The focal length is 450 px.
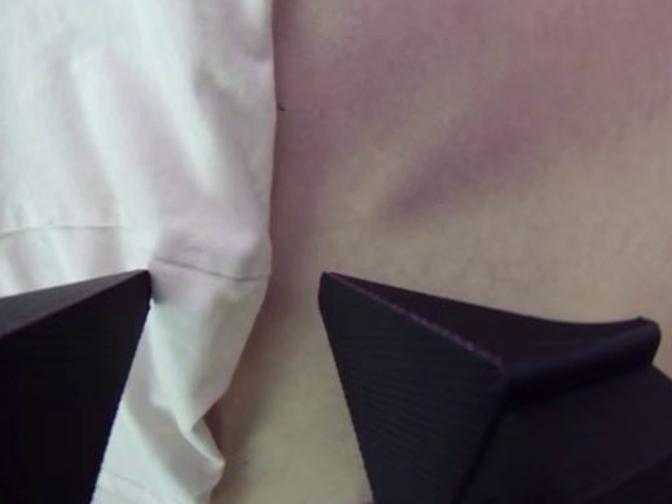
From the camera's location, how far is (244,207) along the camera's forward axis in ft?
0.36

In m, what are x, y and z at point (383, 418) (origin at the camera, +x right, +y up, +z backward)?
(0.010, -0.032, -0.082)

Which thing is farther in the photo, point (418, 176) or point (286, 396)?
point (286, 396)

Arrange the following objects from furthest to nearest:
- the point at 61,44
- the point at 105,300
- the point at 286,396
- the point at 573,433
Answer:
1. the point at 286,396
2. the point at 61,44
3. the point at 105,300
4. the point at 573,433

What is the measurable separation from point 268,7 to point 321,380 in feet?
0.40

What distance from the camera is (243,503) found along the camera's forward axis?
0.19 m

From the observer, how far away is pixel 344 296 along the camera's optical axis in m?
0.10

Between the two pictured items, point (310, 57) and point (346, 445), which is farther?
point (346, 445)

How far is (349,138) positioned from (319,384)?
86 mm

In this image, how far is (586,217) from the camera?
0.456ft

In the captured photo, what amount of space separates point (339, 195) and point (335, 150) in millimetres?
13

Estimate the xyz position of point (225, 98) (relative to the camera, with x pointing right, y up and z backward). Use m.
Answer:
(-0.026, 0.037, -0.101)

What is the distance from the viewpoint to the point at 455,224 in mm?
135

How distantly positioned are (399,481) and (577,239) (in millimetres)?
107

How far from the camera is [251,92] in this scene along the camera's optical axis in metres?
0.10

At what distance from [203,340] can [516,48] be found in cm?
12.4

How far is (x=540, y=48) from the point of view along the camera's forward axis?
116 millimetres

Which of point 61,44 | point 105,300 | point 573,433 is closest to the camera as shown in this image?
point 573,433

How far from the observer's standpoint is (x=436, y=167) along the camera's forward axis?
0.13 metres

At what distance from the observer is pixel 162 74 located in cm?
10.2

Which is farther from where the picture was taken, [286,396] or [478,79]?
[286,396]

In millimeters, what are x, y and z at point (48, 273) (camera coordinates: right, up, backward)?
(-95, -11, -127)
